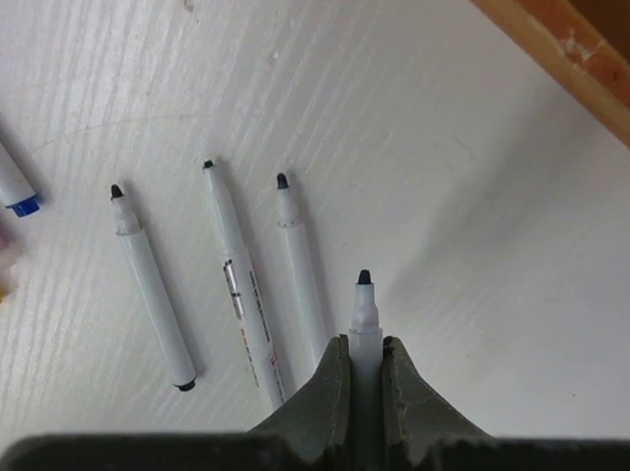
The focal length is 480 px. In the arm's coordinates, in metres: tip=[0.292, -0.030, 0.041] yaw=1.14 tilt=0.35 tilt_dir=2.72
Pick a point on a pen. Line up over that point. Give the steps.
Pen: at (134, 241)
Spot straight below the gripper: (370, 292)
Gap right in the picture ≈ -0.080 m
Gap up in the picture ≈ 0.023 m
Picture right, in the arm's axes = (cos(yaw), sin(yaw)) = (cos(1.14), sin(1.14)) = (0.418, 0.909)
Picture up, in the arm's axes = (-sin(yaw), cos(yaw)) = (-0.909, 0.418)
Move = gap right × picture right + gap up × picture up = -0.080 × (0.418, 0.909) + 0.023 × (-0.909, 0.418) = (-0.054, -0.063) m
New position = tip + move = (0.292, -0.030) + (-0.054, -0.063) = (0.238, -0.093) m
Distance to move = √((-0.054)² + (-0.063)²) = 0.083 m
Lined up before moving (within 0.02 m)? 0.083 ≥ 0.02, so no
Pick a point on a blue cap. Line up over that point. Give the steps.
Blue cap: at (27, 206)
Spot straight below the gripper: (370, 292)
Gap right in the picture ≈ -0.112 m
Gap up in the picture ≈ 0.035 m
Picture right, in the arm's axes = (cos(yaw), sin(yaw)) = (cos(1.14), sin(1.14)) = (0.418, 0.909)
Picture up, in the arm's axes = (-sin(yaw), cos(yaw)) = (-0.909, 0.418)
Move = gap right × picture right + gap up × picture up = -0.112 × (0.418, 0.909) + 0.035 × (-0.909, 0.418) = (-0.079, -0.087) m
New position = tip + move = (0.292, -0.030) + (-0.079, -0.087) = (0.213, -0.117) m
Distance to move = √((-0.079)² + (-0.087)²) = 0.118 m
Lined up before moving (within 0.02 m)? 0.118 ≥ 0.02, so no
